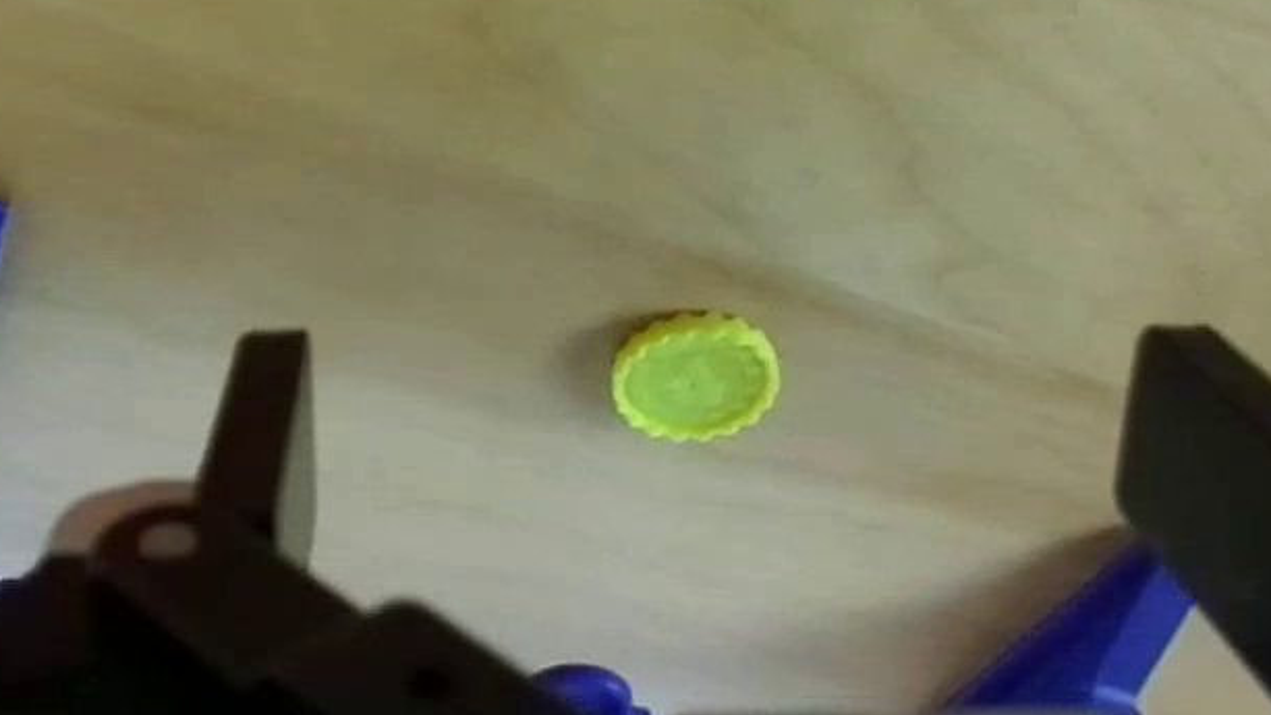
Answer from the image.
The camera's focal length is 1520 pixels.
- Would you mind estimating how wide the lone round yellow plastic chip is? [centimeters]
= 3.4
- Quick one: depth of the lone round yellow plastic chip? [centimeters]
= 29.5
